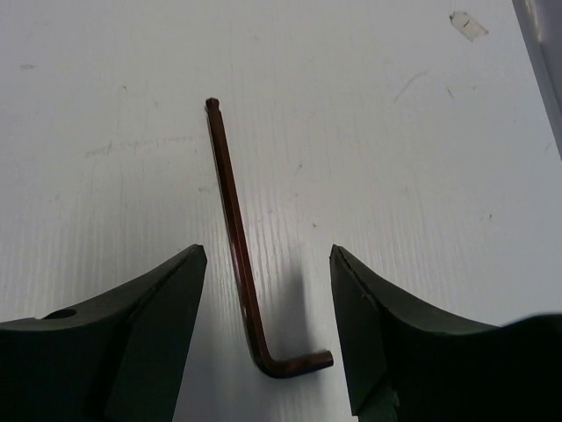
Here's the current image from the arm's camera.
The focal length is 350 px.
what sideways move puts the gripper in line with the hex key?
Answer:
right by 17 mm
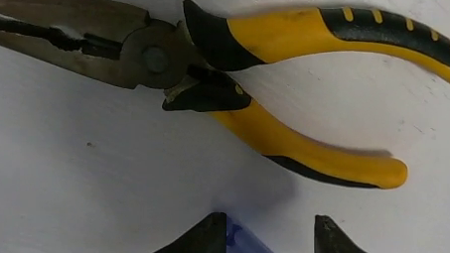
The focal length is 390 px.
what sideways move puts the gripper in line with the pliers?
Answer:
left by 43 mm
